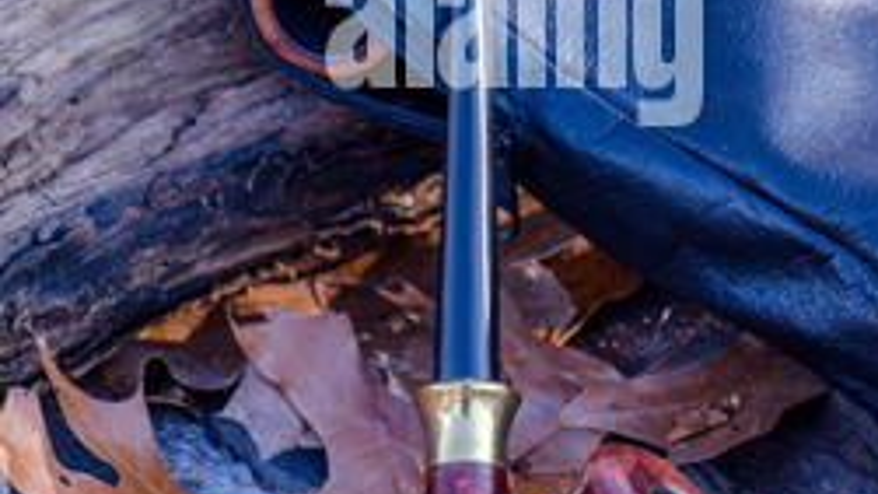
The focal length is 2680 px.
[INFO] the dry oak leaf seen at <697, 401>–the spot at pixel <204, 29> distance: 12.5 cm
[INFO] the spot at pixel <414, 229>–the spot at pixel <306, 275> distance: 2.6 cm
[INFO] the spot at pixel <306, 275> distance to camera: 56.7 cm
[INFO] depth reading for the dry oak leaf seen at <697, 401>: 53.0 cm
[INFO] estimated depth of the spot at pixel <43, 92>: 52.8 cm
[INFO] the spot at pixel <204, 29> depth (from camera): 54.7 cm
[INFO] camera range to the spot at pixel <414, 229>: 57.8 cm
